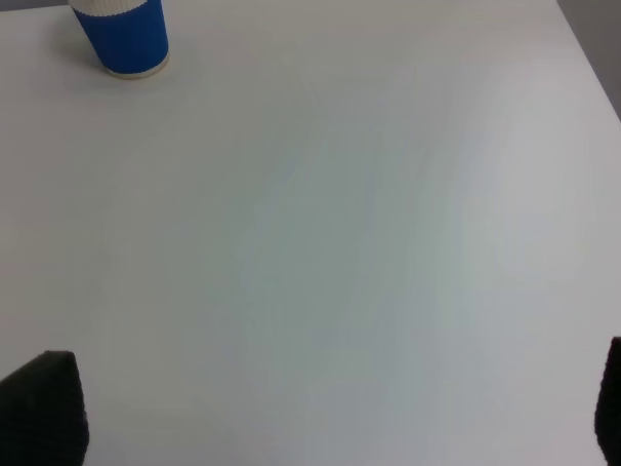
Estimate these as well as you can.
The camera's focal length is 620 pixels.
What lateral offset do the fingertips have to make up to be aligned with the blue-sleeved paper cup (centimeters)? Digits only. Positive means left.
+15.6
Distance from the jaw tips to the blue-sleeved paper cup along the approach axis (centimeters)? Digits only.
39.9
